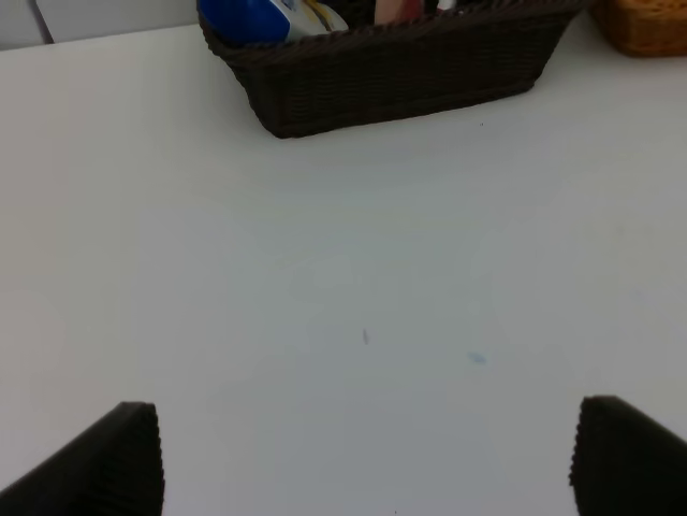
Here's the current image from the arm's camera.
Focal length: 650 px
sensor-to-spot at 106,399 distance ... 0.403 m
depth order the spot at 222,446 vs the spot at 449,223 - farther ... The spot at 449,223
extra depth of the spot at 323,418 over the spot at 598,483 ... 0.281 m
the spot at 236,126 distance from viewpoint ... 0.539 m
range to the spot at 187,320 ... 0.434 m
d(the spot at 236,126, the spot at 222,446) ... 0.270 m
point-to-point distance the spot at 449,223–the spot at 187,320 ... 0.198 m
